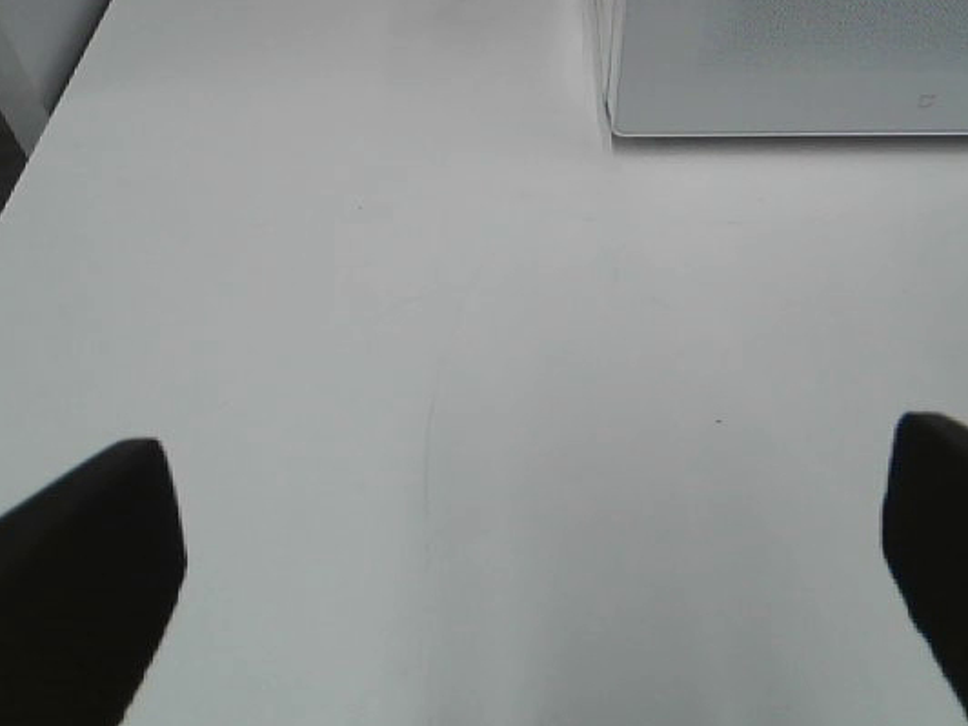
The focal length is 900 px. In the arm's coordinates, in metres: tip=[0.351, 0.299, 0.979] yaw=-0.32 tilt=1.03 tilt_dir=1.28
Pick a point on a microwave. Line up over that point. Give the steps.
Microwave: pixel (750, 17)
Spot straight below the gripper: below the image
Gap right in the image ≈ 0.109 m
Gap up in the image ≈ 0.358 m
Image right, in the arm's axes = (cos(yaw), sin(yaw)) = (cos(-0.32), sin(-0.32)) = (0.949, -0.315)
Image up, in the arm's axes = (-sin(yaw), cos(yaw)) = (0.315, 0.949)
Move = gap right × image right + gap up × image up = 0.109 × (0.949, -0.315) + 0.358 × (0.315, 0.949) = (0.216, 0.305) m
Goal = tip + move = (0.351, 0.299) + (0.216, 0.305) = (0.567, 0.604) m
Distance to move = √(0.216² + 0.305²) = 0.374 m
Lined up already (within 0.02 m)? 0.374 ≥ 0.02, so no
